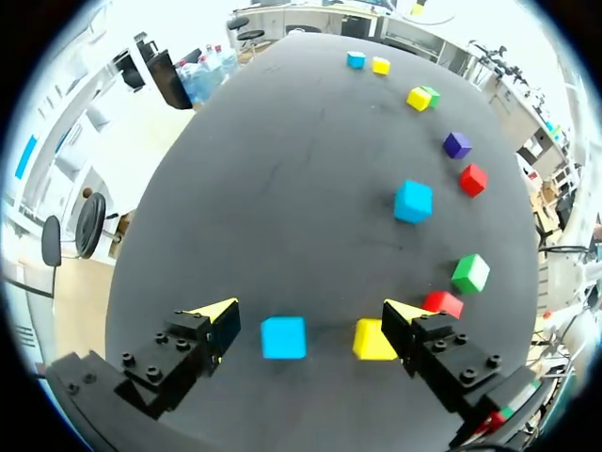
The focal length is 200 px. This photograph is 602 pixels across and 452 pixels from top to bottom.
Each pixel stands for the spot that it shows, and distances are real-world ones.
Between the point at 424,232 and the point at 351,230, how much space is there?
85mm

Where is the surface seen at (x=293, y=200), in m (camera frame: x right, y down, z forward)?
(-0.017, -0.031, 0.202)

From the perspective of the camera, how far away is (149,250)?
180mm

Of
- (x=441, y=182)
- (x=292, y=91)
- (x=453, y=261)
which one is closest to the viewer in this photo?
(x=453, y=261)

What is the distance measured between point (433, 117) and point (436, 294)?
30.4cm

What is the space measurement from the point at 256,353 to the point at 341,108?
1.073 ft

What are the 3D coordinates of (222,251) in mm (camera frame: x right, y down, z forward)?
(-87, 21, 183)

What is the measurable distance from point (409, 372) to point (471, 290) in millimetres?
158

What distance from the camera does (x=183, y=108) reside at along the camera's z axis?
125.9 cm

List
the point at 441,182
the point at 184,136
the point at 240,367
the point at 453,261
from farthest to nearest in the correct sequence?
the point at 184,136
the point at 441,182
the point at 453,261
the point at 240,367

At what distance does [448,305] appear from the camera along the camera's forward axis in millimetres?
139

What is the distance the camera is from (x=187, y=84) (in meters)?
1.116

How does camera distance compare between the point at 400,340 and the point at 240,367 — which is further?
the point at 240,367

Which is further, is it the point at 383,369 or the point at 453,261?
the point at 453,261

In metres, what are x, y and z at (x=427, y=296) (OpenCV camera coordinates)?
(0.120, 0.067, 0.169)

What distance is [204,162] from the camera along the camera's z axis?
0.219 m

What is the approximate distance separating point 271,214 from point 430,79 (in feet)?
1.708

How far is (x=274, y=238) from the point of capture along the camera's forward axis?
18.8 cm

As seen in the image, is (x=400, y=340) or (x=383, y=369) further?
(x=383, y=369)

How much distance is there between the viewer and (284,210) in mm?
198

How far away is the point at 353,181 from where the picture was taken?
210 millimetres

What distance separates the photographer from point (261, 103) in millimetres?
259

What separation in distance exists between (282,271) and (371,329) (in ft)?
0.304
